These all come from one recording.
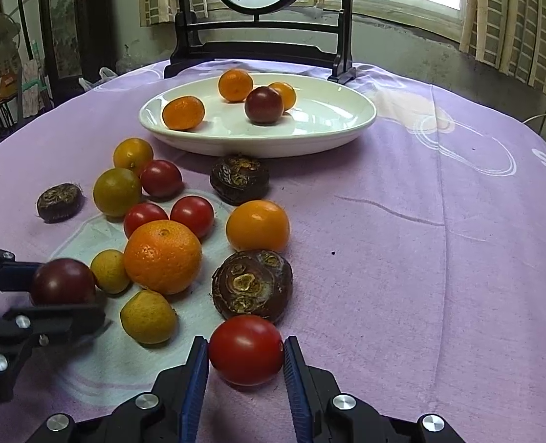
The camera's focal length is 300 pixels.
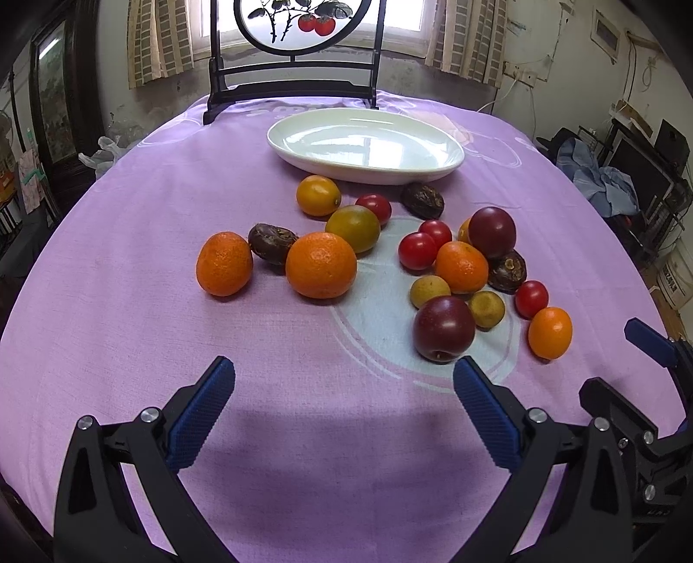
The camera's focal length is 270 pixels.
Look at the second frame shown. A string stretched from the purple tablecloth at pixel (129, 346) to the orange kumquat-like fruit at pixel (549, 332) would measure 29.7 cm.
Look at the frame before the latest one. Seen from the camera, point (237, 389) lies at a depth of 11.9 cm.
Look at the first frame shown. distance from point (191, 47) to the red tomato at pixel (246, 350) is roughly 66.6 cm
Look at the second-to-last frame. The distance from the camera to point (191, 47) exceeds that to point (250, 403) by 46.1 cm.
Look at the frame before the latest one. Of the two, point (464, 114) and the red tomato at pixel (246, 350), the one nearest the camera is the red tomato at pixel (246, 350).
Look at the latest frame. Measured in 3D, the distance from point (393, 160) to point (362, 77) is 93.1 cm.
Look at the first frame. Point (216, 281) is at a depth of 14.8 cm.
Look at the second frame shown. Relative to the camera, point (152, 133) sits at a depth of 36.9 cm.
